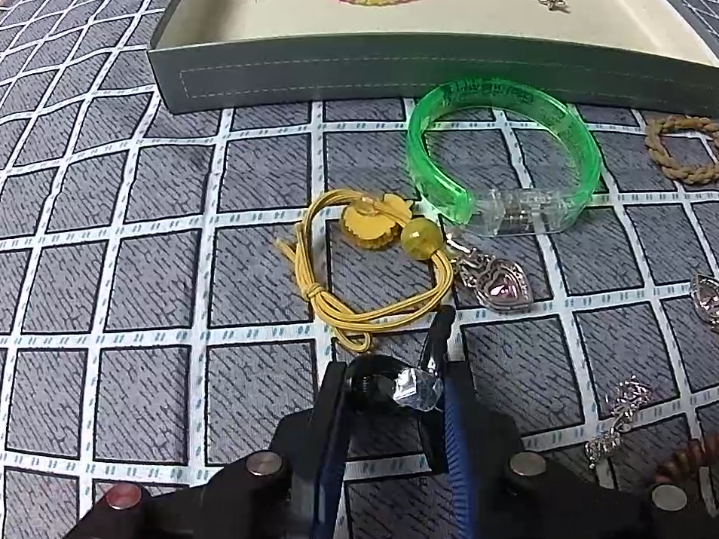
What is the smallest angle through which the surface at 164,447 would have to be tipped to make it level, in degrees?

0

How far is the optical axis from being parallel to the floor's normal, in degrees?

29

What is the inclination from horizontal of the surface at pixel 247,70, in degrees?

89

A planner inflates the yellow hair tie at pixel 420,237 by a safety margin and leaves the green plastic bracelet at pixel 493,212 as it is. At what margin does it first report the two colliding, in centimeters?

0.9

